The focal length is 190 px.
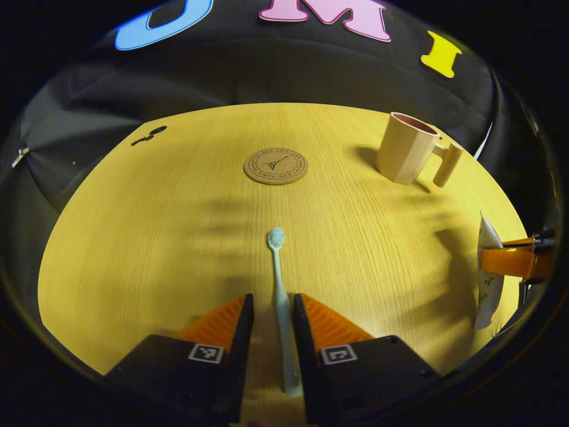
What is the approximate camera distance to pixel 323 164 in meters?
0.28

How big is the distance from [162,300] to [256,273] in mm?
101

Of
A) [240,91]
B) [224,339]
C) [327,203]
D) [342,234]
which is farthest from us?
[240,91]

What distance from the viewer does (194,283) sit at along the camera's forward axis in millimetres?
153

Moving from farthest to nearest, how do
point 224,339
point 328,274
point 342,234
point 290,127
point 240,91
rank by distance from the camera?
point 240,91 → point 290,127 → point 342,234 → point 328,274 → point 224,339

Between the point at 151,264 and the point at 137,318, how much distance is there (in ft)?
0.23

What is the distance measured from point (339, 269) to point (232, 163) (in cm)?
22.9

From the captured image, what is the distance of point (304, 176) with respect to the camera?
0.26 meters

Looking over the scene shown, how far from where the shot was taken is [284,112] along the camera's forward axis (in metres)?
0.44

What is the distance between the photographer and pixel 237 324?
9.1 centimetres

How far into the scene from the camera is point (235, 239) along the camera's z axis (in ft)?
0.62

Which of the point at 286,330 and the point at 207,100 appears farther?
the point at 207,100

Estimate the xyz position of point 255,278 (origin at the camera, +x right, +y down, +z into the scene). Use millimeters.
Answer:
(-26, 67, 161)

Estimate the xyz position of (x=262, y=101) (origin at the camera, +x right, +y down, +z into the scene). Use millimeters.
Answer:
(-59, -381, 472)

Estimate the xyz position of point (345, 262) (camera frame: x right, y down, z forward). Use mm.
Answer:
(61, 54, 174)

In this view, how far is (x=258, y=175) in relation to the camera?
0.26m

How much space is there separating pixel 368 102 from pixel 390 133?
41.1cm

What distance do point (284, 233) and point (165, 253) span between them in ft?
0.43

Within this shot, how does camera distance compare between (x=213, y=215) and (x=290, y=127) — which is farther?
(x=290, y=127)

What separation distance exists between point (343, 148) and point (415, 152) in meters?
0.15

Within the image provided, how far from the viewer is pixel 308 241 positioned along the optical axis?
0.19 metres

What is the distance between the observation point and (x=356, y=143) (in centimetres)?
33.7

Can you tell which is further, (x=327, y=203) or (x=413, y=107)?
(x=413, y=107)
